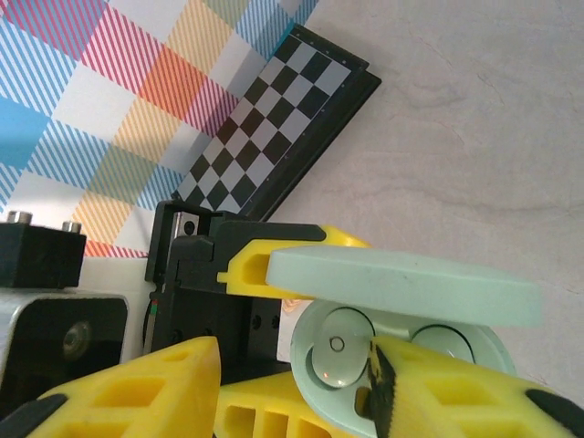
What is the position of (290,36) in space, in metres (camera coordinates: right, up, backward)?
(0.005, 0.286, -0.556)

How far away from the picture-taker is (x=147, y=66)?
21.50 inches

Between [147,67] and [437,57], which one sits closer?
[437,57]

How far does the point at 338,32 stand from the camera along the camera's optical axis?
0.56m

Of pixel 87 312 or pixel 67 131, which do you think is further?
pixel 67 131

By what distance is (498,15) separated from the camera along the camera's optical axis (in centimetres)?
40.6

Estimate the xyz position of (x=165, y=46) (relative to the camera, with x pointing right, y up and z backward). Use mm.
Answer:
(-188, 267, -549)

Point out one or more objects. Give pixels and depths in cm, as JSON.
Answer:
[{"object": "tabletop", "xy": [474, 119], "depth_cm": 39.1}, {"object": "black-and-white checkered board", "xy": [275, 129], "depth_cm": 52.1}]

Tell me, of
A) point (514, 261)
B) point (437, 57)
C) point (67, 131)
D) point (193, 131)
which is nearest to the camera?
point (514, 261)

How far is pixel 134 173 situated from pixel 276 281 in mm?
603

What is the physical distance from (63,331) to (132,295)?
0.05 meters

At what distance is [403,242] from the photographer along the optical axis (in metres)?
0.40

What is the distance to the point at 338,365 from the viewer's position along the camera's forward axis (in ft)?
0.32

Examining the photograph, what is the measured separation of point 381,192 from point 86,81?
43.9cm

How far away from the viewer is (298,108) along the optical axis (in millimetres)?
503

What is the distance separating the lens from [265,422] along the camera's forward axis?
110 mm

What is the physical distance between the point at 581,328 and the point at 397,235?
0.18 meters

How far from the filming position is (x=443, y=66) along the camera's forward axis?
431 millimetres
